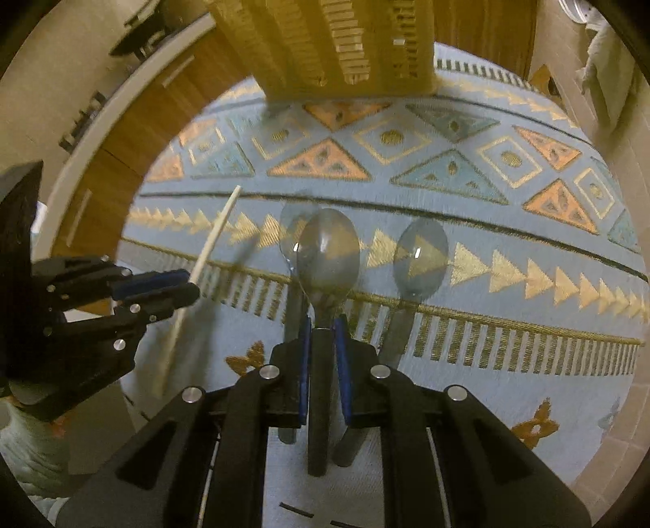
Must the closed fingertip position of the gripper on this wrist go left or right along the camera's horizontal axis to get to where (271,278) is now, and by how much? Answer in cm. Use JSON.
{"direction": "left", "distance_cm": 3.9}

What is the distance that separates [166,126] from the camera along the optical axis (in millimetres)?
517

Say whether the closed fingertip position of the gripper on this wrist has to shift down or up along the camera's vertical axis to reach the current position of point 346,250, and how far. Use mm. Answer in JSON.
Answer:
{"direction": "up", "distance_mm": 44}

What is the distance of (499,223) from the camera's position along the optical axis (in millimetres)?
138

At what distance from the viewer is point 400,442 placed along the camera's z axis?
50 mm

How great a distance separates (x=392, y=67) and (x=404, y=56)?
1.7 centimetres

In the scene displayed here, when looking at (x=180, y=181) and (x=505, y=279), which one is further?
(x=180, y=181)

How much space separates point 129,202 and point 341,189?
636 millimetres

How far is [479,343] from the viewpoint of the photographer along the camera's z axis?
12.4 centimetres

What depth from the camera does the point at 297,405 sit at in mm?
69

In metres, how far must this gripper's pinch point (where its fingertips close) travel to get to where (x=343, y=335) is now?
0.03

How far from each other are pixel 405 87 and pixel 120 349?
11.31 inches

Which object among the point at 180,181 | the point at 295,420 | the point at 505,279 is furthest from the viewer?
the point at 180,181

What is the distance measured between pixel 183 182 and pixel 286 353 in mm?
239

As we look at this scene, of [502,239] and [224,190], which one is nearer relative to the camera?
[502,239]

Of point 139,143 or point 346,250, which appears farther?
point 139,143

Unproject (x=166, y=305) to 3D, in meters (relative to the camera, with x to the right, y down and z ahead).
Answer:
(-0.100, 0.026, 0.133)

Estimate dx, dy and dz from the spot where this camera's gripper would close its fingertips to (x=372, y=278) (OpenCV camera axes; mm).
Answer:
(29, -28, 24)

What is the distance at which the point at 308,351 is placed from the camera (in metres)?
0.09

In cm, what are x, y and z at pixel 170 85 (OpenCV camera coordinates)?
(-43.3, -50.3, 46.1)

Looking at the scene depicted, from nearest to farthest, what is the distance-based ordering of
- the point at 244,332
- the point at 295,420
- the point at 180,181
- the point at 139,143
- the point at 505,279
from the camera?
the point at 295,420 → the point at 505,279 → the point at 244,332 → the point at 180,181 → the point at 139,143

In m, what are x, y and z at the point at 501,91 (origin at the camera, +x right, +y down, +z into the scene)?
(0.186, -0.181, 0.163)

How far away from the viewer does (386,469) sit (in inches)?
1.88

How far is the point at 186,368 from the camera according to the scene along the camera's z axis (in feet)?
0.57

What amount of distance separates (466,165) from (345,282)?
129 millimetres

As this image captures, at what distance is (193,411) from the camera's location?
0.06 m

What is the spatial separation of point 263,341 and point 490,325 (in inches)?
5.83
